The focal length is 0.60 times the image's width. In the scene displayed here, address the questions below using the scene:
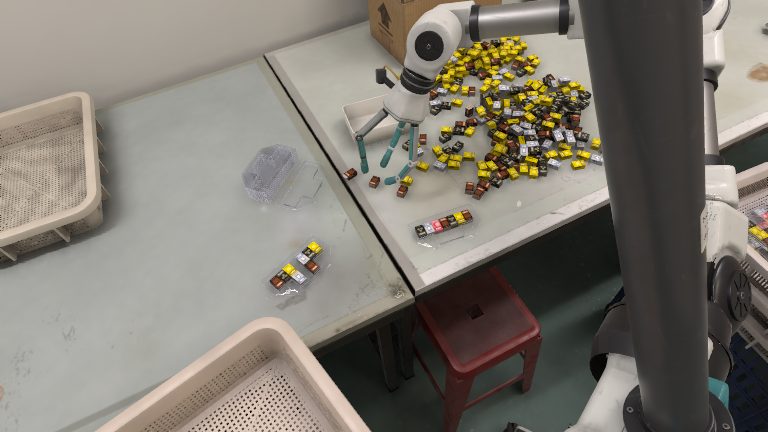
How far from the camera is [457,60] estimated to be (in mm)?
1233

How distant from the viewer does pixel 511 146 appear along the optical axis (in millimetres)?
1032

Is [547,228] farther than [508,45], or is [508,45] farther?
[508,45]

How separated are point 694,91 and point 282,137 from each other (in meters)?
1.000

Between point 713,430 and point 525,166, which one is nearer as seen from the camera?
point 713,430

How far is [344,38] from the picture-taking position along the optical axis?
1.392 metres

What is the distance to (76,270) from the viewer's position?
0.934 meters

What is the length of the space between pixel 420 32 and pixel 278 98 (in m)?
0.611

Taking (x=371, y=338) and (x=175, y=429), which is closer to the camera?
(x=175, y=429)

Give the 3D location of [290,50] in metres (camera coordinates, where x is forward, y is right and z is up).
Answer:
(1.371, -0.276, 0.488)

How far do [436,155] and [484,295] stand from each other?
15.75 inches

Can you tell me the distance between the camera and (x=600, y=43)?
228mm

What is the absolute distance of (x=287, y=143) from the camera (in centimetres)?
112.3

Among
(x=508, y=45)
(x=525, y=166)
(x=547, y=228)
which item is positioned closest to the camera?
(x=547, y=228)

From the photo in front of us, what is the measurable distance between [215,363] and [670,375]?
1.888ft

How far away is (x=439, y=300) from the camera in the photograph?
1.205 m

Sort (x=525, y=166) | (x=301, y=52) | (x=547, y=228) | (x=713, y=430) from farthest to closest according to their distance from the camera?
(x=301, y=52) → (x=525, y=166) → (x=547, y=228) → (x=713, y=430)

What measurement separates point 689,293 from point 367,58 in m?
1.155

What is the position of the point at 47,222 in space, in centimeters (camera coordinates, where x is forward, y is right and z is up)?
(90.6, -65.5, -1.3)

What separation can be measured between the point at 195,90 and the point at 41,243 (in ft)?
1.790

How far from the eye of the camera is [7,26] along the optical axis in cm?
107.3

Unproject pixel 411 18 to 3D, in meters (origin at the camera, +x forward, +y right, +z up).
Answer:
(1.172, 0.069, 0.497)

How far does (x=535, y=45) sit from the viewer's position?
1.304 meters
